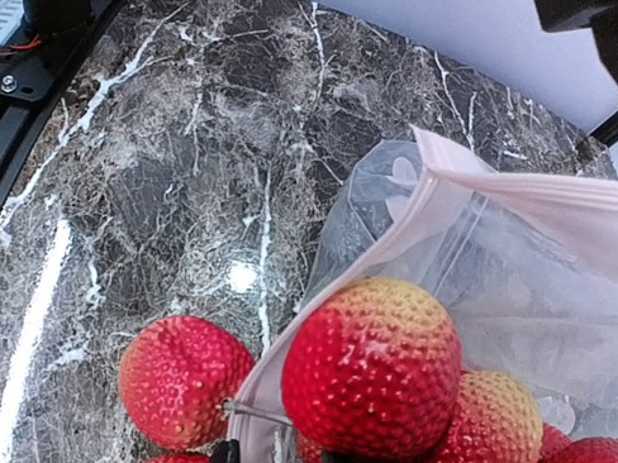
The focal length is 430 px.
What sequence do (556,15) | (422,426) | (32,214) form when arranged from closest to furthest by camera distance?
(556,15)
(422,426)
(32,214)

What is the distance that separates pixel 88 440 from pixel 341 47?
0.426m

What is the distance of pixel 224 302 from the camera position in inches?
10.88

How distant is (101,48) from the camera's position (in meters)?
0.334

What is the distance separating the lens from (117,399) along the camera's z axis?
22.6 cm

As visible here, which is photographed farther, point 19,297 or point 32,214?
point 32,214

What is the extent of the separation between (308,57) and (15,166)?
28.9 centimetres

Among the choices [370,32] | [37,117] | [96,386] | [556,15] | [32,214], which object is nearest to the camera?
[556,15]

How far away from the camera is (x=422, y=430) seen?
0.080m

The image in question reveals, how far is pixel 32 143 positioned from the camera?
274 millimetres

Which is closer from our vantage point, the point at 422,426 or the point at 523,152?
the point at 422,426

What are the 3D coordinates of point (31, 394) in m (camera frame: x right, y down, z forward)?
(-0.164, 0.097, 0.208)

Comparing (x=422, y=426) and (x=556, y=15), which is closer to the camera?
(x=556, y=15)

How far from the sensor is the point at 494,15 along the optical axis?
0.479 metres

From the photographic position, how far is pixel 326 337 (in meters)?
0.085

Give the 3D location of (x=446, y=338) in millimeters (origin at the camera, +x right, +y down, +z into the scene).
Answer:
(29, 23, 88)

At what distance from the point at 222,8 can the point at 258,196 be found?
231mm

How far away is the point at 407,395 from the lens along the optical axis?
78 mm

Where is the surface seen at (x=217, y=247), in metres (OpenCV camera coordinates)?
(-0.063, 0.011, 0.291)

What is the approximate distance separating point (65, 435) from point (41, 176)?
0.585ft

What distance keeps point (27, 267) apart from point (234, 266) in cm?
14.1

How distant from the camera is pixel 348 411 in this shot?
3.12 inches

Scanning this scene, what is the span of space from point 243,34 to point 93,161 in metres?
0.204
